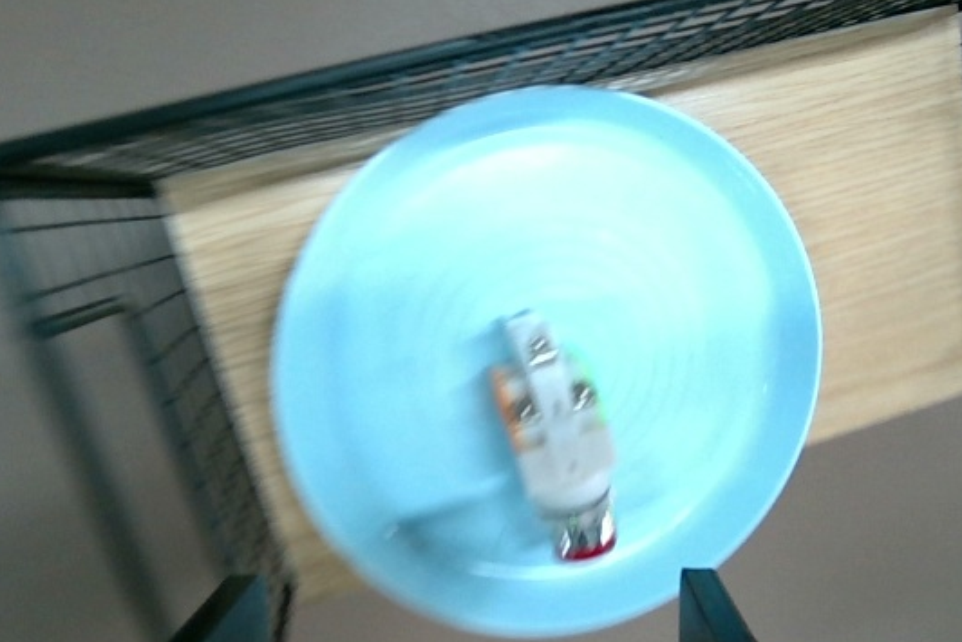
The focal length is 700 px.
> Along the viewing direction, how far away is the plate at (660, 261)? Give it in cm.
The camera is 25 cm from the plate at (660, 261).
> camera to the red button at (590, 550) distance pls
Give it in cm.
23 cm.
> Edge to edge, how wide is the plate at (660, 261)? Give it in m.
About 0.19 m, judging by the image.
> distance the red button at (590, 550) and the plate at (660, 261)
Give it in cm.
About 10 cm, straight-line.
